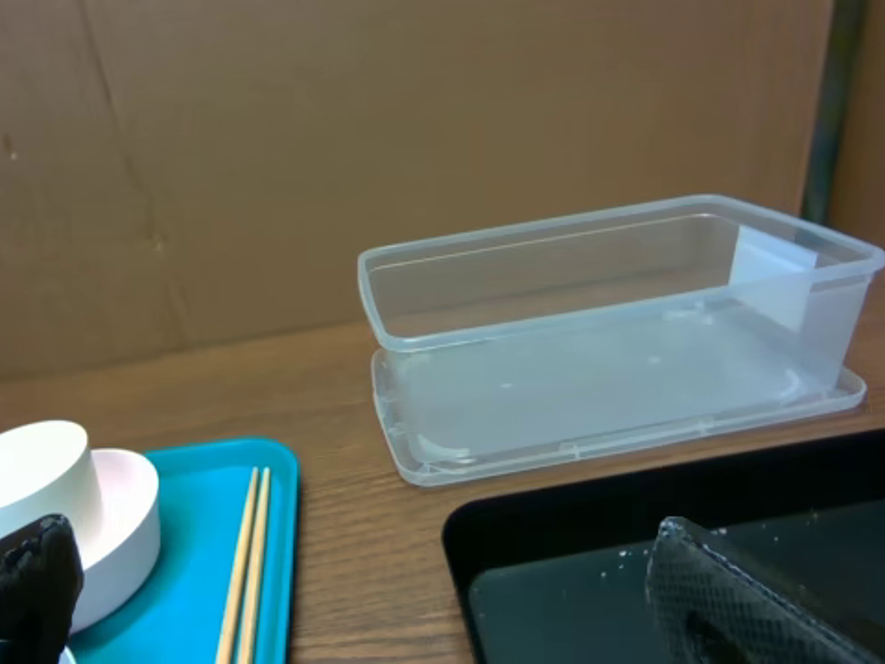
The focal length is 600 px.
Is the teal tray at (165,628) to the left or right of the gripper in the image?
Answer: left
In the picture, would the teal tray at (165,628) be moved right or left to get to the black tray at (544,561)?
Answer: right
